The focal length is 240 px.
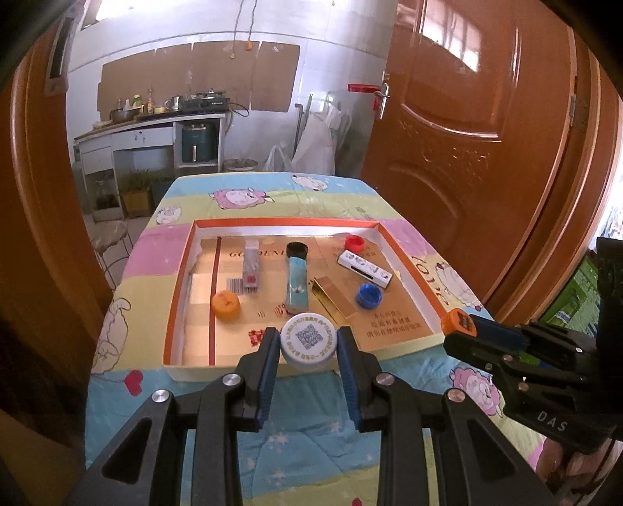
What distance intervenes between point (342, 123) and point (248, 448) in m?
1.716

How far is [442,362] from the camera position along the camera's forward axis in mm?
230

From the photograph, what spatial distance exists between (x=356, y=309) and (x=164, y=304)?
0.732 feet

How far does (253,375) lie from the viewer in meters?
0.082

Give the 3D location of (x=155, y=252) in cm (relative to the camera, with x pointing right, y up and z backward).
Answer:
(-22.2, 2.8, -29.3)

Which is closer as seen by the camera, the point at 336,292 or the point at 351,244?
the point at 336,292

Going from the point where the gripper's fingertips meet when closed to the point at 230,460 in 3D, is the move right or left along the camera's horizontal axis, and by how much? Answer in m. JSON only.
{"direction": "left", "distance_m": 0.020}

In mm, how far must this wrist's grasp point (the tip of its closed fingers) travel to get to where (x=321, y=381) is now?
99

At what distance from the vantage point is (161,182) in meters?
1.460

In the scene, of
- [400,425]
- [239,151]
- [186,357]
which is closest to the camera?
[400,425]

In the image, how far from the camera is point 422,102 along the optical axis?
63.8 centimetres

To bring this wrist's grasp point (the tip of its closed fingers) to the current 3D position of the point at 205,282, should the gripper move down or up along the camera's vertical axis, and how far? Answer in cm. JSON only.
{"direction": "up", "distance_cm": 2.2}

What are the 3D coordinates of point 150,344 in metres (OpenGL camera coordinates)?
(-0.158, -0.072, -0.192)

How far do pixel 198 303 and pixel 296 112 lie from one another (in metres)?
2.054

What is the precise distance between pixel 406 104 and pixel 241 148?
4.852 feet

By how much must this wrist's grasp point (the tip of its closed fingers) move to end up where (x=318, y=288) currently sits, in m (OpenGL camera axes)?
(0.011, 0.016, -0.147)

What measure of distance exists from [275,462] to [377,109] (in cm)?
121.2

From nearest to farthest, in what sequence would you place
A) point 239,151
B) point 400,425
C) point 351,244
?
1. point 400,425
2. point 351,244
3. point 239,151

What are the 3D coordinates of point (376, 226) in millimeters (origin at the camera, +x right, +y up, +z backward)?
(114, 78, -393)

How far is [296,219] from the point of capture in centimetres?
35.6

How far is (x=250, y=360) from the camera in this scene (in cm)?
9.4

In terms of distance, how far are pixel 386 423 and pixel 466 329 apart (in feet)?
0.386

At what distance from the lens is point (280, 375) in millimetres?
197

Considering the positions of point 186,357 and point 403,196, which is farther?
point 403,196

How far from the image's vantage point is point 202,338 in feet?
0.699

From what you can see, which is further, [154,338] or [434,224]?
[434,224]

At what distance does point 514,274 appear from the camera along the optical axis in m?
0.476
